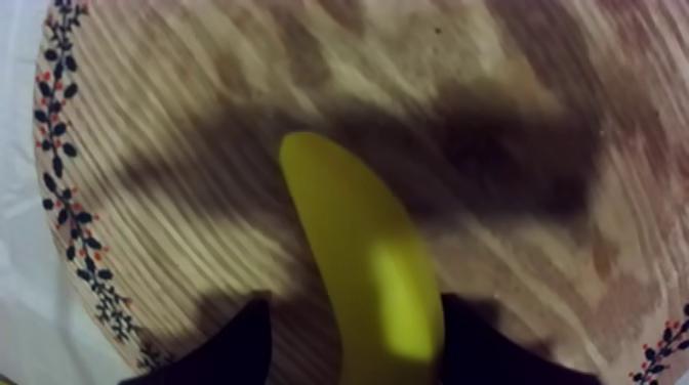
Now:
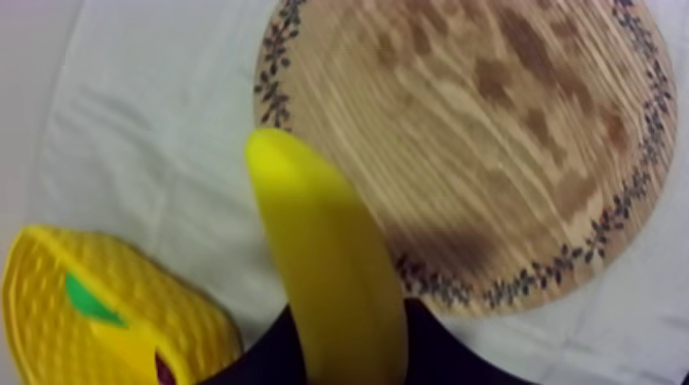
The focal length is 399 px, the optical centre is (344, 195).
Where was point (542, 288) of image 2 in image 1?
out of view
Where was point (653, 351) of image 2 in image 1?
out of view
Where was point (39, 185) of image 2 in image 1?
out of view
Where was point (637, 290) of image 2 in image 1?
out of view
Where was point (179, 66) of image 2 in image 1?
out of view
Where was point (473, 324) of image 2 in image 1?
out of view
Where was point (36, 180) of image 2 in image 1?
out of view
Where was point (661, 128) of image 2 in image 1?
out of view
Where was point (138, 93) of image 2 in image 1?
out of view
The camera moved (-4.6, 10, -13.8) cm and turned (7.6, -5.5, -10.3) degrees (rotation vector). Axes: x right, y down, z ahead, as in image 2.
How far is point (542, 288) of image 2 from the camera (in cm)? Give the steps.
Same point in image 1: out of view, so can't triangulate
Depth by eye ≈ 26.9 cm
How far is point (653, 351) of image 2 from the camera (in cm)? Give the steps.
Same point in image 1: out of view, so can't triangulate
Depth by eye ≈ 25.0 cm
